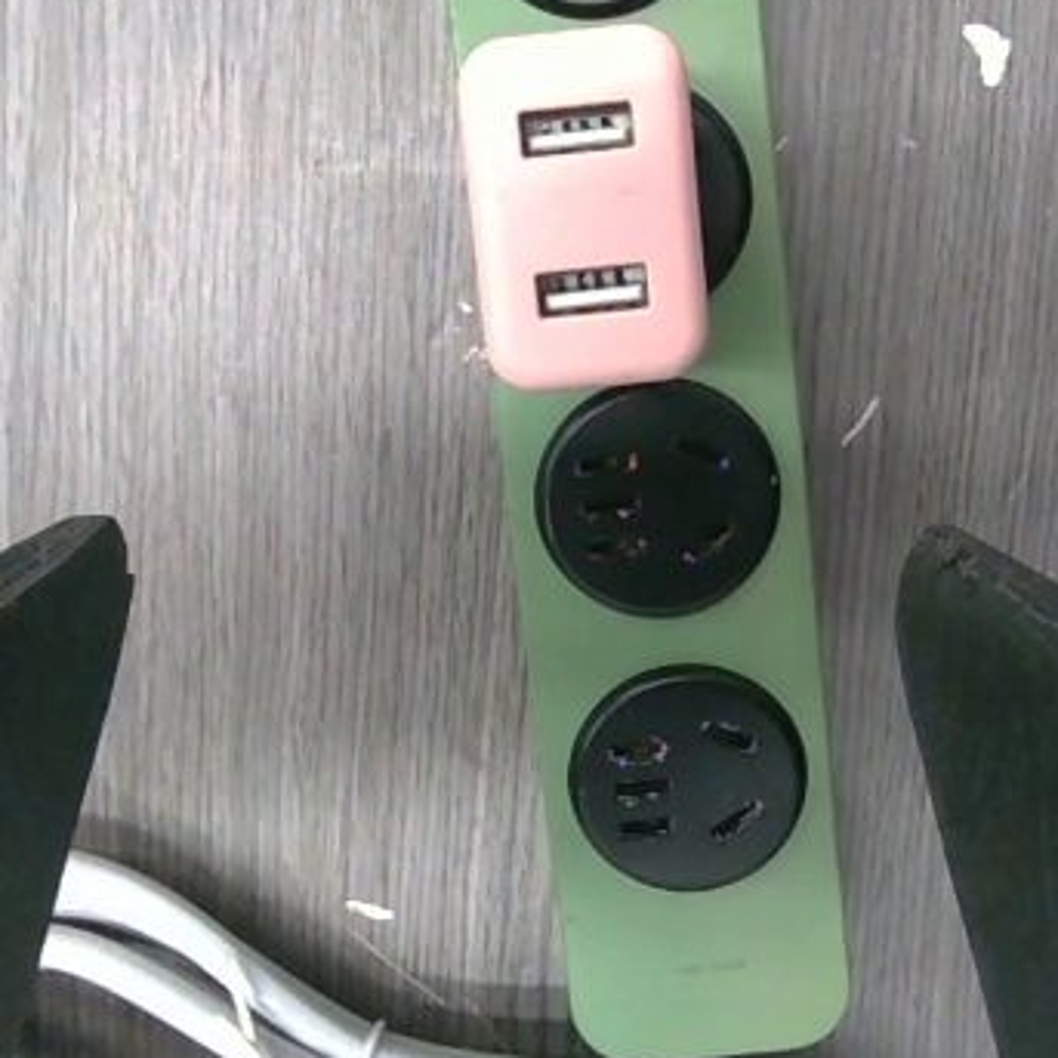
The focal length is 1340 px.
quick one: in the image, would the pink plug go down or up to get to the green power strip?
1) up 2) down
2
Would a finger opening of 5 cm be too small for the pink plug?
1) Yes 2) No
2
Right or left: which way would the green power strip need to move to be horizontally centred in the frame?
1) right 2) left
2
